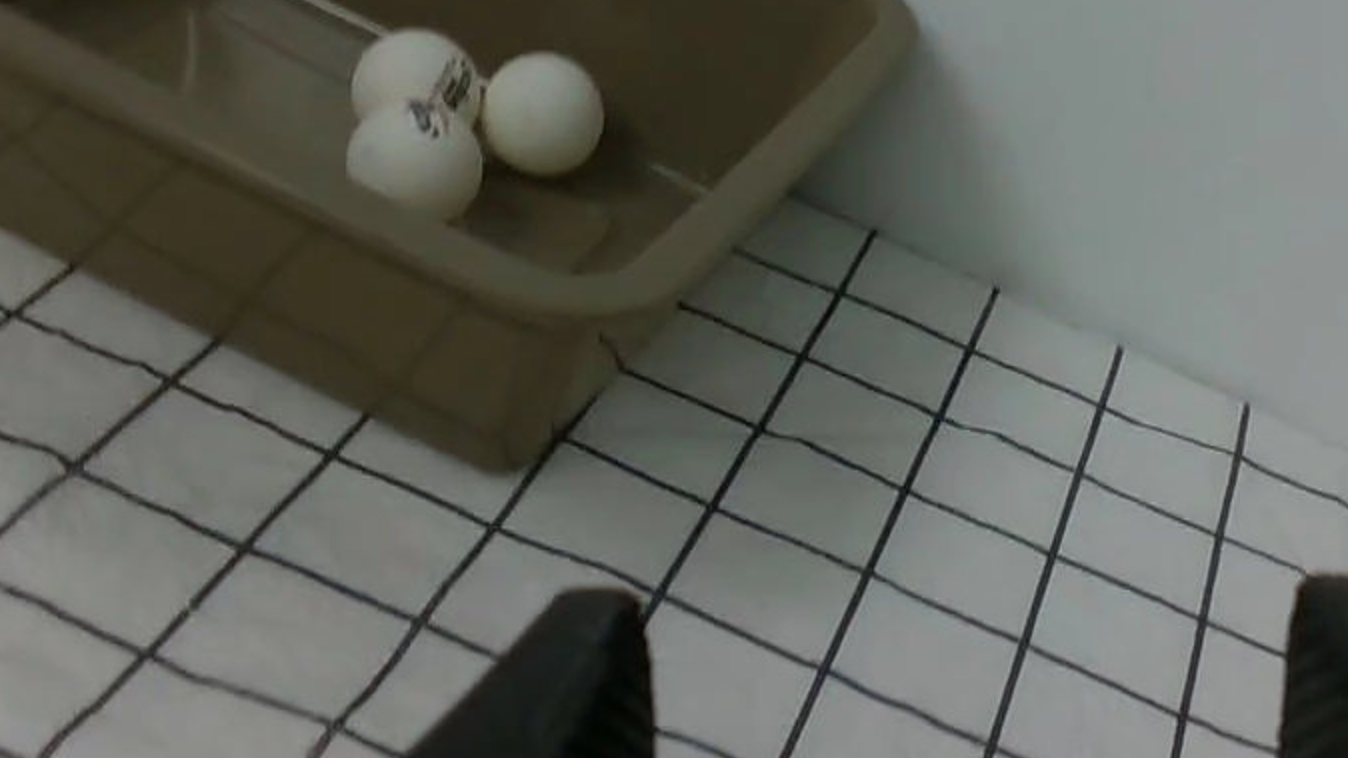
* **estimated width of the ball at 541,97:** 3.7 centimetres.
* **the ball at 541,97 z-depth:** 55.9 centimetres.
